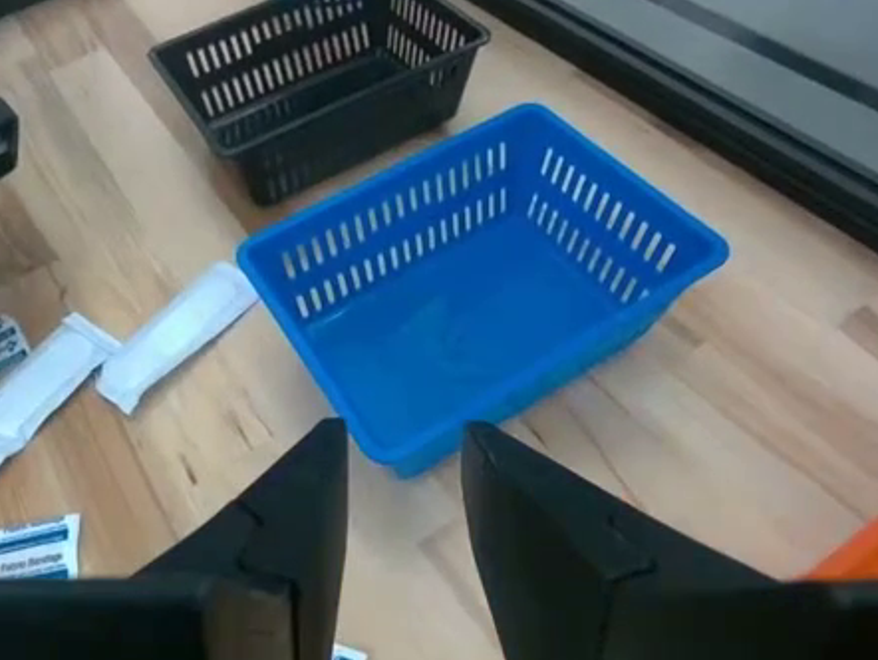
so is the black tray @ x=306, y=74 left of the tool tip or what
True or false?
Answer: True
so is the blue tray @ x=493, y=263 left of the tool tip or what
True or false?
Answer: False
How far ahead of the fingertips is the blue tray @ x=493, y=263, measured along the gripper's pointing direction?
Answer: Along the gripper's pointing direction, the blue tray @ x=493, y=263 lies ahead of the fingertips by 8.1 inches.
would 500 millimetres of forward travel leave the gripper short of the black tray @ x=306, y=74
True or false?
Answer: False
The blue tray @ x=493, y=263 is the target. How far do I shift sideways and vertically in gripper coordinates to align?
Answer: Aligning the claw with the blue tray @ x=493, y=263 in the gripper frame takes 2.3 inches to the right and 0.9 inches down.
